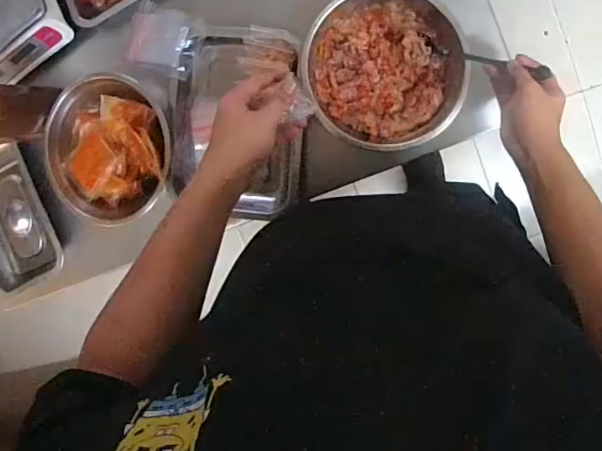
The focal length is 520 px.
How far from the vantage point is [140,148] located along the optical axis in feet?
2.285

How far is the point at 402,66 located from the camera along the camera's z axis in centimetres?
64.0

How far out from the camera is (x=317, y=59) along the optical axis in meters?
0.651

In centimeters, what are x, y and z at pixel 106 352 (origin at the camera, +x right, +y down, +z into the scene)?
(-19.1, 12.5, 46.6)

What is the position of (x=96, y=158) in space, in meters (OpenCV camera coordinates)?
(-0.307, -0.091, 0.721)

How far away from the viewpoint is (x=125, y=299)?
47.9 cm

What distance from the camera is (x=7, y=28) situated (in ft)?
2.177

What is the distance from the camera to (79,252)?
790 millimetres

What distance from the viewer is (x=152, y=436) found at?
258 millimetres

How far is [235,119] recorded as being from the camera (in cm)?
54.7

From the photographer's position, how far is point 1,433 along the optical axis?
1554mm
